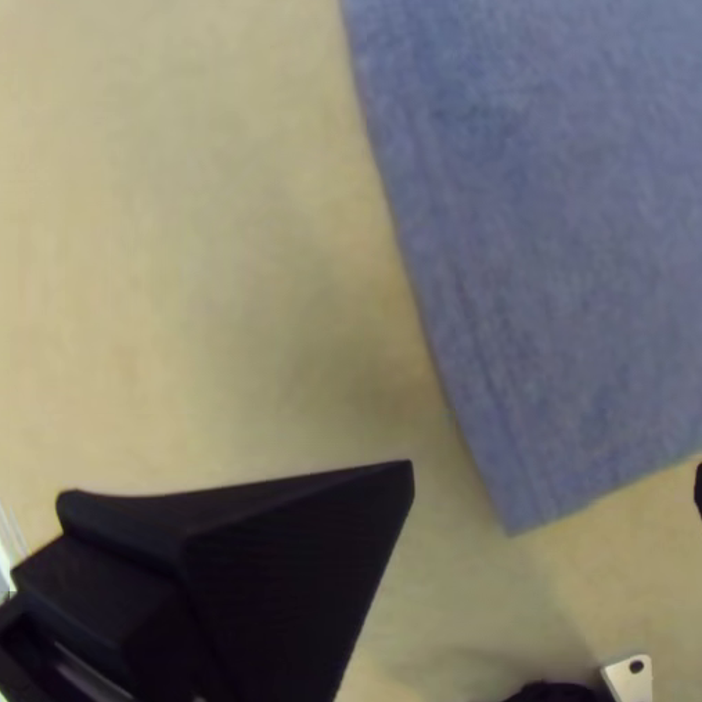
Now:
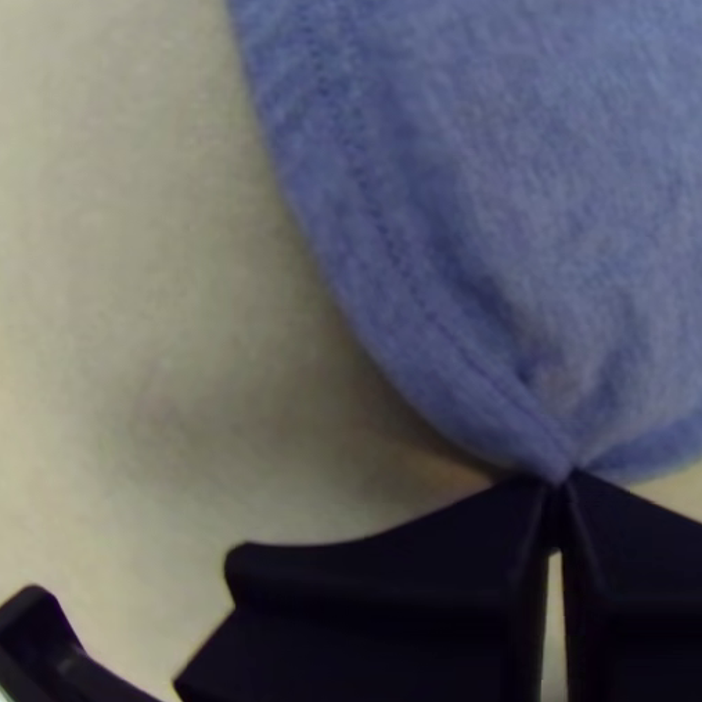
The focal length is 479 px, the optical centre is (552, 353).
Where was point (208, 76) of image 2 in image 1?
[367, 195]
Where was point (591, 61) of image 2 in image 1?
[602, 198]
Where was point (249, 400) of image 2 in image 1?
[380, 395]
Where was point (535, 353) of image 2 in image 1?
[560, 383]
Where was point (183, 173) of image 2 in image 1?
[351, 253]
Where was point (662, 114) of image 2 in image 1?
[648, 230]
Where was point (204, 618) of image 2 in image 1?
hidden
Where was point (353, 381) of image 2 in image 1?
[448, 389]
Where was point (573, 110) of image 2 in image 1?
[589, 230]
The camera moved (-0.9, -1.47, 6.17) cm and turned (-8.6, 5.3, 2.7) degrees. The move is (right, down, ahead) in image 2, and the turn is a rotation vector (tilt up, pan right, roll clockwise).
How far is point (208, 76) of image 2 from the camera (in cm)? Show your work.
Match in image 1: (367, 195)
Lens distortion: too large to triangulate
Depth by eye ≈ 6.0 cm
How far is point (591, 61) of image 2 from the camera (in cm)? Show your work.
Match in image 1: (602, 198)
Lens distortion: too large to triangulate
Depth by eye ≈ 9.1 cm
